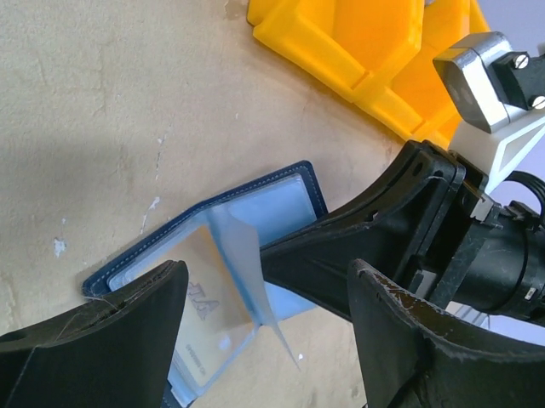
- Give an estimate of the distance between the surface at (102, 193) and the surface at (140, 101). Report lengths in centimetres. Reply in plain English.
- That's roughly 5.6 cm.
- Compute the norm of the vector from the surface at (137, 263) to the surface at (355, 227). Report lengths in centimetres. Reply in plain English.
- 12.1 cm
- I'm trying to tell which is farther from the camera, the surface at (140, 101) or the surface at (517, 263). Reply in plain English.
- Probably the surface at (140, 101).
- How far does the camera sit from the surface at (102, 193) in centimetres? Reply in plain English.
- About 19.3 cm from the camera.
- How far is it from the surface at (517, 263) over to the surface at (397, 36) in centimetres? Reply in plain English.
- Just about 19.8 cm.
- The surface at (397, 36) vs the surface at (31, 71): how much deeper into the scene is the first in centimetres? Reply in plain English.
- The surface at (397, 36) is 11.7 cm farther back.
